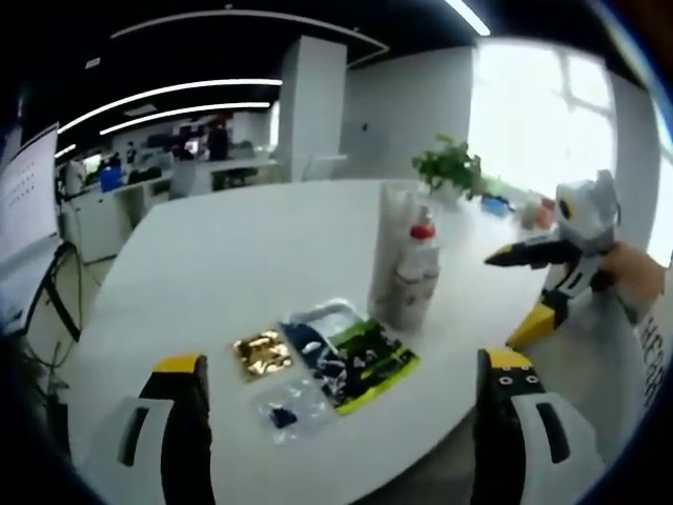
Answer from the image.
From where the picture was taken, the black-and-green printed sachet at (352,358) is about 0.242 m away.
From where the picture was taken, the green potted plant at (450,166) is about 0.894 m away.
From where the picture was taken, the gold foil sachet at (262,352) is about 0.237 m away.
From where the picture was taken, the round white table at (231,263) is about 0.411 m away.
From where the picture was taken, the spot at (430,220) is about 0.278 m away.
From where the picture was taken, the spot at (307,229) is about 0.585 m away.
